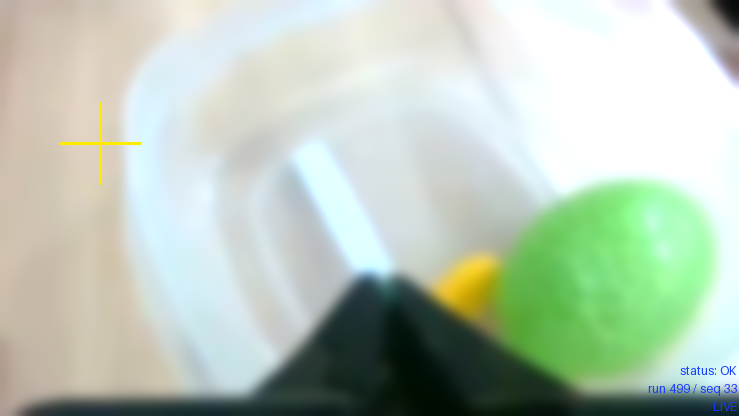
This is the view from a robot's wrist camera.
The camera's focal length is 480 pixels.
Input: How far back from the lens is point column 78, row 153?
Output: Its depth is about 191mm.
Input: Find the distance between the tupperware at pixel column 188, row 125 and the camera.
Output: The depth is 200mm.
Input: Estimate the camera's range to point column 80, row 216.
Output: 177mm.
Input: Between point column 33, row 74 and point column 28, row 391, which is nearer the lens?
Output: Point column 28, row 391 is the nearer one.
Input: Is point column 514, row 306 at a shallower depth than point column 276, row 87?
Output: Yes
